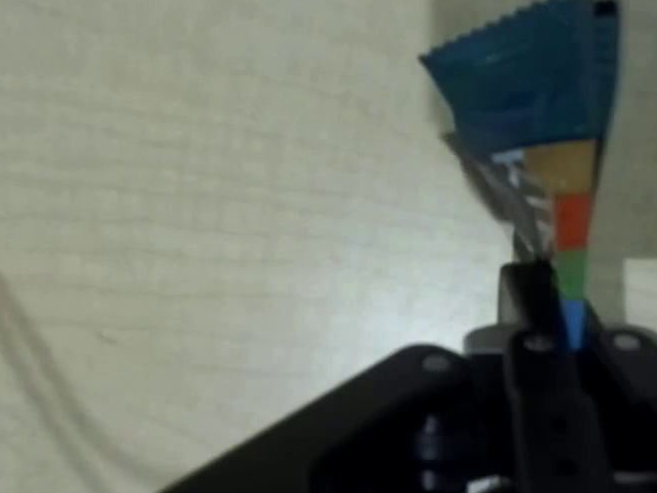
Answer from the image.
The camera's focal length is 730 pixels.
Q: Looking at this photo, is pixel x=69, y=144 or pixel x=372, y=98 farther from where the picture was taken?
A: Pixel x=69, y=144
Q: For this image, determine the depth of pixel x=165, y=152.
A: 7.7 inches
Q: how far pixel x=165, y=152 from pixel x=69, y=144
A: 1.1 inches
Q: Between pixel x=426, y=326 and pixel x=221, y=98, how far is it?
A: 3.1 inches
Q: From where this photo was taken, how far away is pixel x=359, y=337?
A: 7.8 inches
